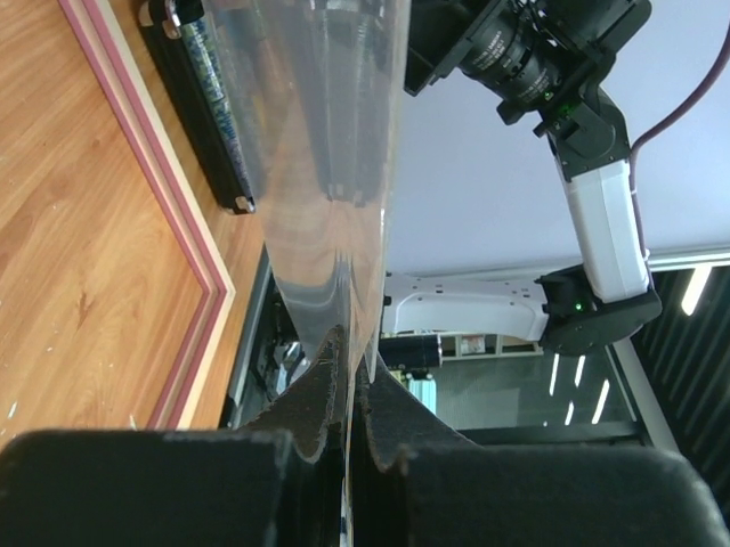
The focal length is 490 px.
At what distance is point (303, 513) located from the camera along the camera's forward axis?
4.0 cm

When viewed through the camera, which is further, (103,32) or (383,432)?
(103,32)

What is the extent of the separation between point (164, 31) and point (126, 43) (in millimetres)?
59

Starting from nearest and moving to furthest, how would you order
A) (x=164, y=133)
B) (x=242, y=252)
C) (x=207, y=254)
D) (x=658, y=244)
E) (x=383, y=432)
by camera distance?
(x=383, y=432) → (x=164, y=133) → (x=207, y=254) → (x=242, y=252) → (x=658, y=244)

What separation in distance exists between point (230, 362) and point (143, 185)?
8.21 inches

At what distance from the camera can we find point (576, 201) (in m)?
0.46

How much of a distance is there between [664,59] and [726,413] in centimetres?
371.8

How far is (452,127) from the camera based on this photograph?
2.548 ft

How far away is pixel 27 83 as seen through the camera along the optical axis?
0.891ft

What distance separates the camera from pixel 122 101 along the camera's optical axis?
34.8 centimetres

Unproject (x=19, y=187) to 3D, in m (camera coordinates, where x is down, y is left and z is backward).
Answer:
(-0.046, 0.186, -0.259)

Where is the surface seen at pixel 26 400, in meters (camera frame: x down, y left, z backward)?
(0.066, 0.176, -0.250)

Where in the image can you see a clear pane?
(330, 171)

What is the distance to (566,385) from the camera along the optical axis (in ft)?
14.49

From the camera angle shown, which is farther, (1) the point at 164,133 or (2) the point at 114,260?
(1) the point at 164,133

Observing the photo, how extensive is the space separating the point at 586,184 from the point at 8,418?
45.2 cm

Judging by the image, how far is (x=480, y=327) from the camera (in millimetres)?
594

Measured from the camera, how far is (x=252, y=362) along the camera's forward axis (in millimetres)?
554
